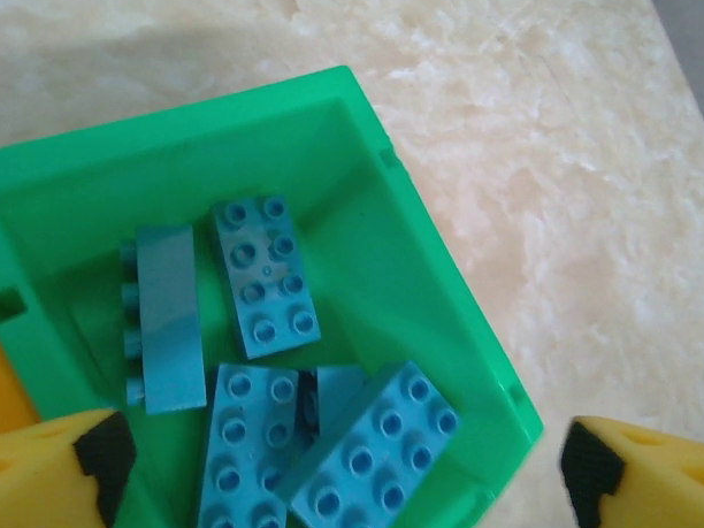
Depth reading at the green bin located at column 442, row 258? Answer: 15.0cm
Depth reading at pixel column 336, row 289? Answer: 20.3cm
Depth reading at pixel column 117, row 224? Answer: 14.7cm
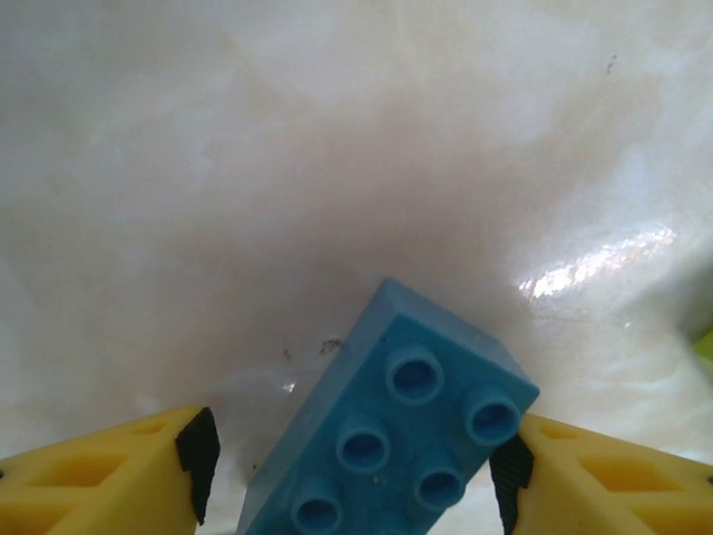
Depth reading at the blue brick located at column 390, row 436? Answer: 7.9cm
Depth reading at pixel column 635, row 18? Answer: 7.9cm
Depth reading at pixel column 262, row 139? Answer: 8.3cm
